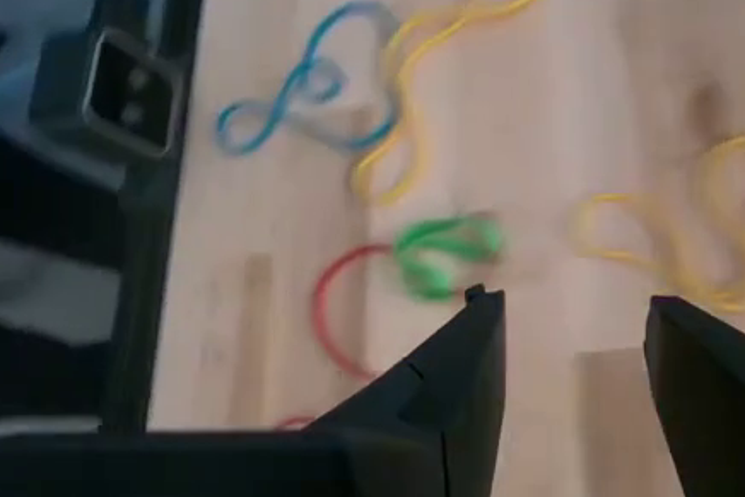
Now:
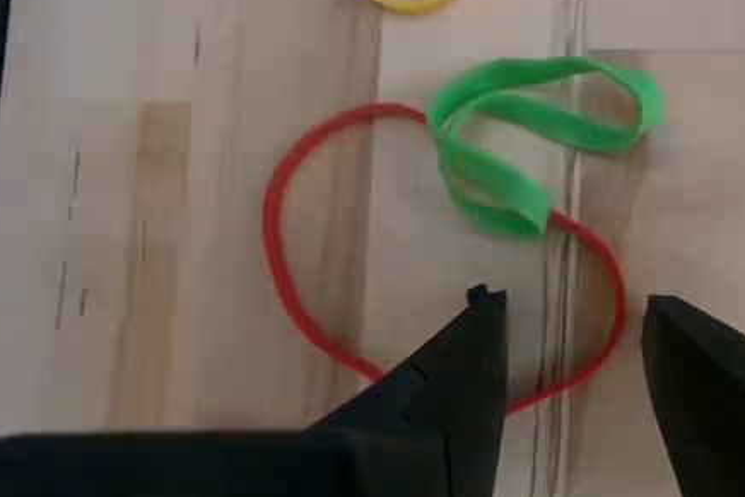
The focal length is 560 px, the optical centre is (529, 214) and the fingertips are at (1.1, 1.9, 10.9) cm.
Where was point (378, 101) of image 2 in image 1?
[369, 242]
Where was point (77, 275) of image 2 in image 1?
[212, 343]
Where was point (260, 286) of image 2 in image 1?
[312, 340]
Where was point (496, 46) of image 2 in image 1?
[423, 215]
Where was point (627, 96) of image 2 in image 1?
[487, 232]
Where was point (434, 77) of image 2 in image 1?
[395, 230]
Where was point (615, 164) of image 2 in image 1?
[483, 264]
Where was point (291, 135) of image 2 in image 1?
[326, 263]
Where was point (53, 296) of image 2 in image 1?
[199, 353]
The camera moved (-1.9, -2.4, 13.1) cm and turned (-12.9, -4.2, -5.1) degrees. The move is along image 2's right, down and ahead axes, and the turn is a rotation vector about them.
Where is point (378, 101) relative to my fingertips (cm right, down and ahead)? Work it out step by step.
In image 1: (369, 242)
Lens distortion: small
With the camera's turn undone = (369, 242) rotated by (12.9, 4.2, 5.1) degrees = (414, 103)
Shift in x = 414 − 378 = 36 px
Pixels from centre = 414 − 529 = -115 px
Depth = (focal length × move right − pixels from centre × move ahead) ÷ shift = (560 × (-1.9) − (-115) × 13.1) ÷ 36 = (-1064 − (-1506.5)) ÷ 36 = 442.5 ÷ 36 = 12.3 cm
Right of the camera = (x − centre x) × depth ÷ focal length = (378 − 529) × 12.3 ÷ 560 = -3.3 cm
Down from the camera = (y − centre y) × depth ÷ focal length = (101 − 214) × 12.3 ÷ 560 = -2.5 cm
From the fingertips = (right, down, depth) − fingertips = (-3.3, -2.5, 12.3) − (1.1, 1.9, 10.9) = (-4.4, -4.4, 1.4) cm
If I closed now, would that point be between the fingertips? no
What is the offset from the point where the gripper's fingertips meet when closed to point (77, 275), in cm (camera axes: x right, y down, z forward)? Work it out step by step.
In image 1: (212, 343)
Lens distortion: small
With the camera's turn undone = (212, 343) rotated by (12.9, 4.2, 5.1) degrees = (266, 187)
Shift in x = 266 − 77 = 189 px
Pixels from centre = 266 − 529 = -263 px
Depth = (focal length × move right − pixels from centre × move ahead) ÷ shift = (560 × (-1.9) − (-263) × 13.1) ÷ 189 = (-1064 − (-3445.3)) ÷ 189 = 2381.3 ÷ 189 = 12.6 cm
Right of the camera = (x − centre x) × depth ÷ focal length = (77 − 529) × 12.6 ÷ 560 = -10.2 cm
Down from the camera = (y − centre y) × depth ÷ focal length = (275 − 214) × 12.6 ÷ 560 = 1.4 cm
From the fingertips = (right, down, depth) − fingertips = (-10.2, 1.4, 12.6) − (1.1, 1.9, 10.9) = (-11.3, -0.5, 1.7) cm
If I closed now, would that point be between the fingertips? no
